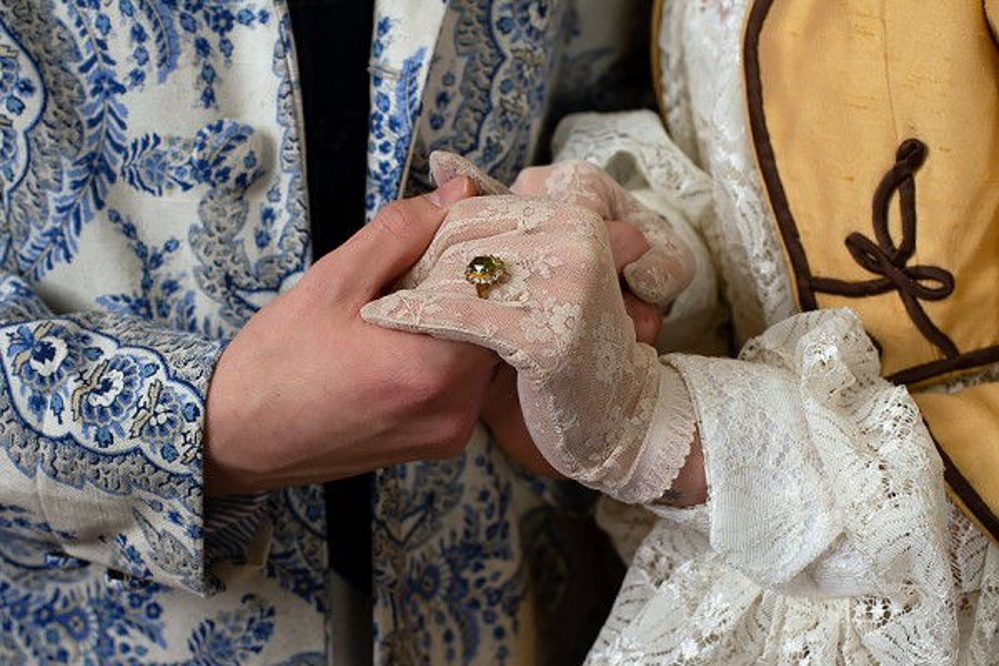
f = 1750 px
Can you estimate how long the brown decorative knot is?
0.089 meters
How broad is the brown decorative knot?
0.055 meters
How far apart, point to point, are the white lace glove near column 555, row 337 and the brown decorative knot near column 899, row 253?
0.171 meters
